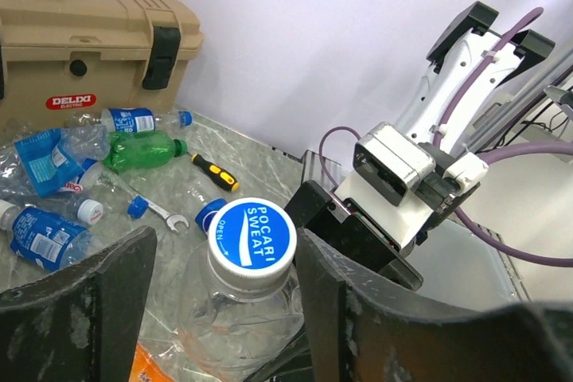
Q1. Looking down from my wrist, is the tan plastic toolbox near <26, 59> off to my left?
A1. yep

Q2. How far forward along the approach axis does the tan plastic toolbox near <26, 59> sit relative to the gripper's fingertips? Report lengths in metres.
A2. roughly 0.324 m

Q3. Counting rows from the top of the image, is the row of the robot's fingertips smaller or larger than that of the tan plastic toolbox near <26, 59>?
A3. larger

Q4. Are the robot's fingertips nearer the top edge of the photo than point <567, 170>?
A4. nope

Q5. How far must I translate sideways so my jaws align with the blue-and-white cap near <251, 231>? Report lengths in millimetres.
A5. right by 11 mm

